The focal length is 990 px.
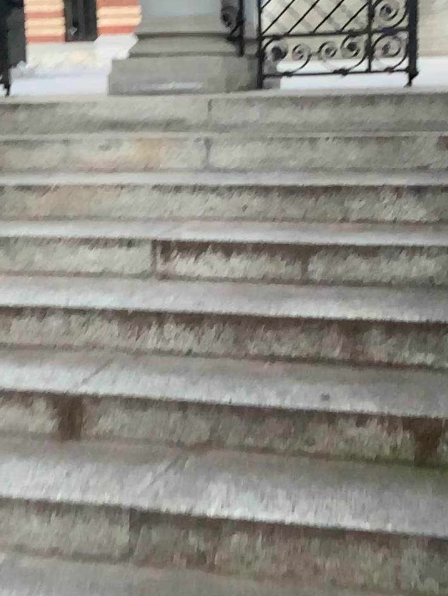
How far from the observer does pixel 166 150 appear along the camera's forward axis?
12.1 ft

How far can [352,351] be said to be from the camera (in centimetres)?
267

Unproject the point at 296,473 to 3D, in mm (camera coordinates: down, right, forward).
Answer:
(407, 170, 2351)

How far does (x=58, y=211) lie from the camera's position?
3501mm

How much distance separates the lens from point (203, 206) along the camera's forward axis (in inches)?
134

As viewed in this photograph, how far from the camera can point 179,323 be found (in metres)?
2.87

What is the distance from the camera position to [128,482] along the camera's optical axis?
2336 millimetres

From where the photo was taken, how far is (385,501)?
2.22 metres

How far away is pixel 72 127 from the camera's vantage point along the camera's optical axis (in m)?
3.95

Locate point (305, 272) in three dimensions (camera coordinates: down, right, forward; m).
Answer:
(-0.08, 0.25, 3.03)

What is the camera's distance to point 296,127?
146 inches
